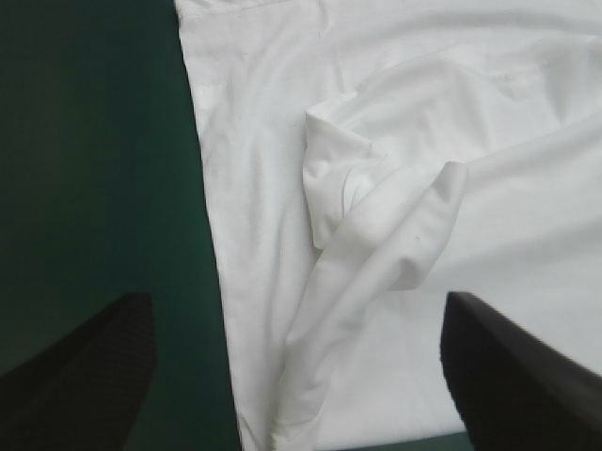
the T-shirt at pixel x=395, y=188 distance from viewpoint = 319mm
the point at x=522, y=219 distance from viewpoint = 334mm
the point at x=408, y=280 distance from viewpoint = 265mm
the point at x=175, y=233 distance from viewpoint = 313mm
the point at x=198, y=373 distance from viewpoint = 283mm
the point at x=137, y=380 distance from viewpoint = 109mm
